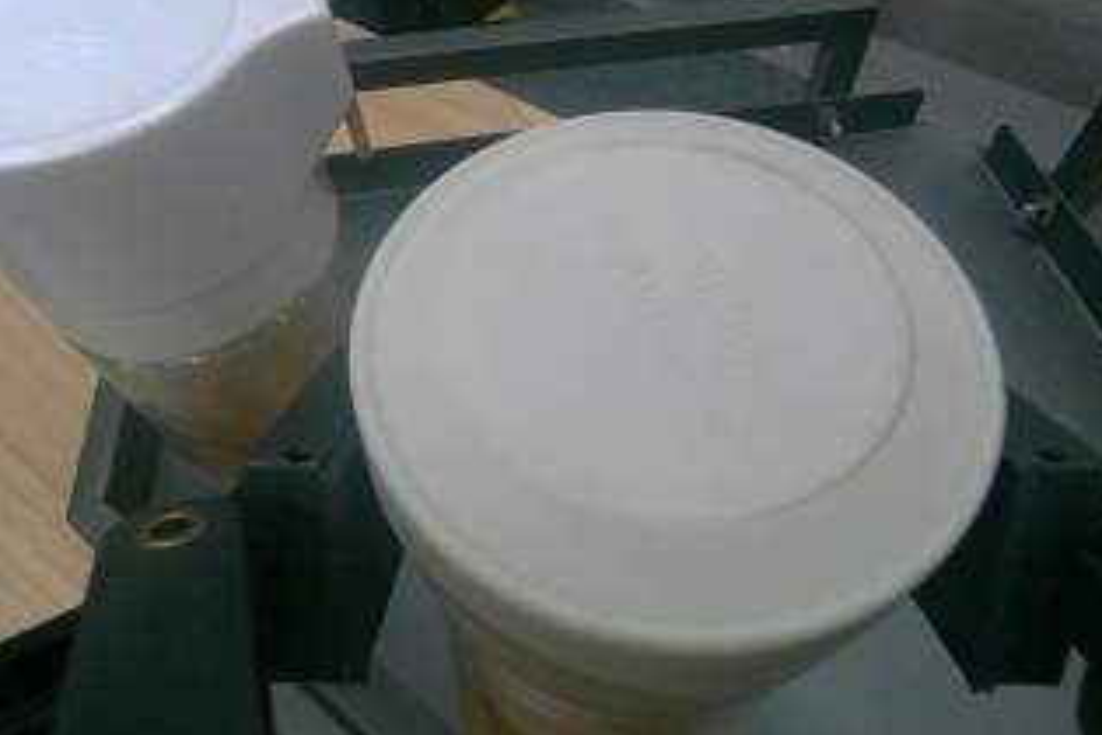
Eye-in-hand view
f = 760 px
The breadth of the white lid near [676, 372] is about 56 mm.
